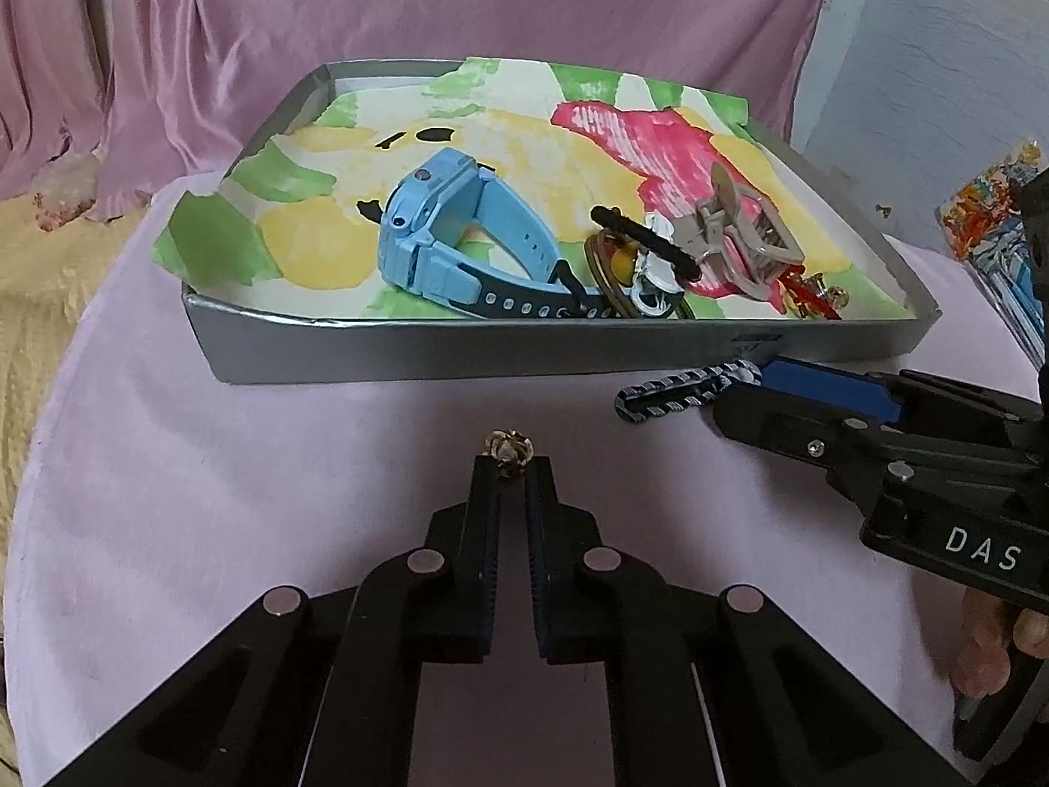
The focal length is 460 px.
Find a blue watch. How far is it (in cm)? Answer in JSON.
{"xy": [452, 194], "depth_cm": 14.5}
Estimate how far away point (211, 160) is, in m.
0.538
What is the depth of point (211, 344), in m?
0.116
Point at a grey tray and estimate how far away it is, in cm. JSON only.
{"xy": [247, 347], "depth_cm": 11.7}
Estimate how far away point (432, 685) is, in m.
0.090
